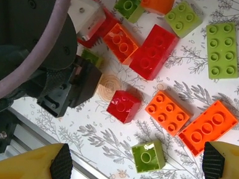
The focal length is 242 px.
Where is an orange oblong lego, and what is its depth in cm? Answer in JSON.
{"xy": [208, 127], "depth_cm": 27.1}
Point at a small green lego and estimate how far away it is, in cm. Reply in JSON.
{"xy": [148, 155], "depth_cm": 28.9}
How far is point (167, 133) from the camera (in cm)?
30.1
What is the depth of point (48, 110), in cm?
26.1
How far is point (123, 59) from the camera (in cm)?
31.4
